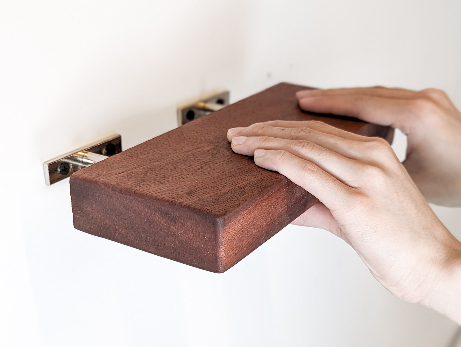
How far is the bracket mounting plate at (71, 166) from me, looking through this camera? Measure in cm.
46.3 centimeters or so.
